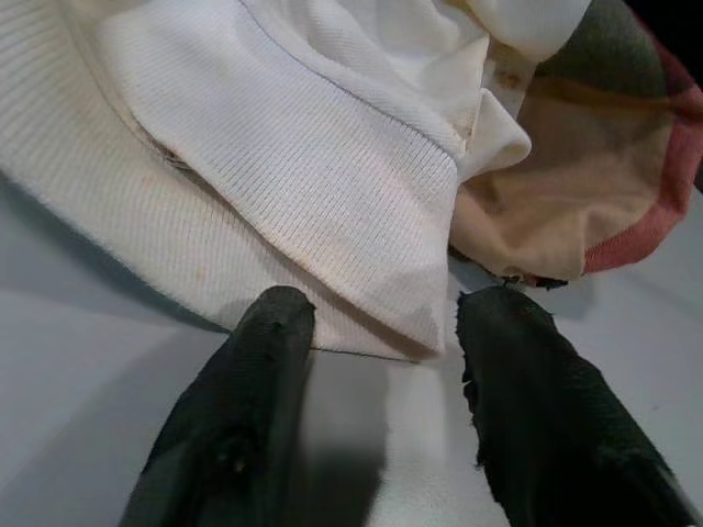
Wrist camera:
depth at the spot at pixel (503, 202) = 14.1 centimetres
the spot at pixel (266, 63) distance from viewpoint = 11.5 centimetres
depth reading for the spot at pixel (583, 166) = 14.4 centimetres
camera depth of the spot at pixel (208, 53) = 11.4 centimetres
